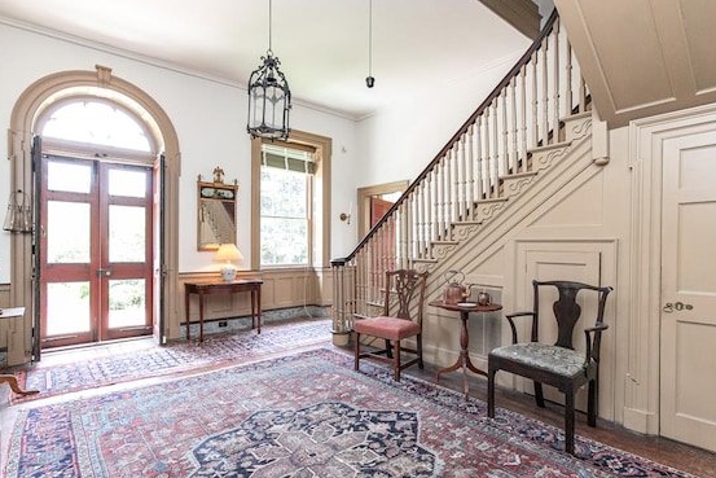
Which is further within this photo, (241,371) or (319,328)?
(319,328)

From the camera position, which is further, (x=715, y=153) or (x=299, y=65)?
(x=299, y=65)

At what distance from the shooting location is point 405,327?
3.73m

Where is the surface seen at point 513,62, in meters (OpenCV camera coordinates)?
(2.09, -2.36, 5.20)

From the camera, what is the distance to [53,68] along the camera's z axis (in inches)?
183

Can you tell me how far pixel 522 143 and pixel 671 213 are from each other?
4.07 ft

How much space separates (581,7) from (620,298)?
2.00 meters

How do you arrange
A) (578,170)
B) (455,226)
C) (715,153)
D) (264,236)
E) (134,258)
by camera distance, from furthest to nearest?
1. (264,236)
2. (134,258)
3. (455,226)
4. (578,170)
5. (715,153)

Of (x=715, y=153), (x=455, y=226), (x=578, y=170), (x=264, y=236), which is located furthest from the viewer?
(x=264, y=236)

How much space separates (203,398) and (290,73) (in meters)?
4.49

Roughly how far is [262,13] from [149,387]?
3999 mm

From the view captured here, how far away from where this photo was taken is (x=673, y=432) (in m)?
2.51

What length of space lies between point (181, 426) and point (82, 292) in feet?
10.9

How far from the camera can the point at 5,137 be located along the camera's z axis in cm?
436

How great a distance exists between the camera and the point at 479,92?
5.62 meters

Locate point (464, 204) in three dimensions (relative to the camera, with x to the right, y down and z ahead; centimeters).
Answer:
(105, -34, 380)

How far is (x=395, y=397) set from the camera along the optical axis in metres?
3.27

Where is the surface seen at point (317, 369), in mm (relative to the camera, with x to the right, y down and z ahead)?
(-419, 1379, 4015)

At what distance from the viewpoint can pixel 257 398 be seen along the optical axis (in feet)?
10.8

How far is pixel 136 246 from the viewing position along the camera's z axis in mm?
5475

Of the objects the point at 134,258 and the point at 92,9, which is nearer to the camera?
the point at 92,9

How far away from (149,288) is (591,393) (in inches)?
217

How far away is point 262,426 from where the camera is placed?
9.04 ft
